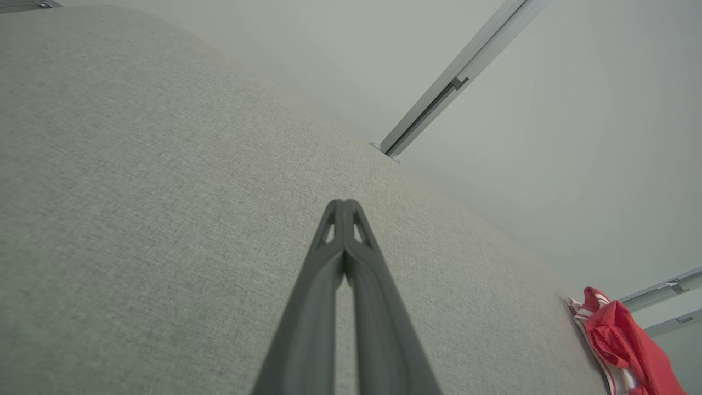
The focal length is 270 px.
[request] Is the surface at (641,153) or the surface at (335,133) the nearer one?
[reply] the surface at (335,133)
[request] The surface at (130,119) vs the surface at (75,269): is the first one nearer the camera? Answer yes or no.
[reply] No.
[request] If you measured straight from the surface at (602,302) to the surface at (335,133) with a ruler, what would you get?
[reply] Just about 0.491 metres.
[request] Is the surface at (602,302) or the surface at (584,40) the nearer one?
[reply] The surface at (602,302), by the look of it.
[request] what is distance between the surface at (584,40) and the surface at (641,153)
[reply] Estimated: 0.355 metres.
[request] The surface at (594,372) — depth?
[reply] The depth is 0.353 metres.
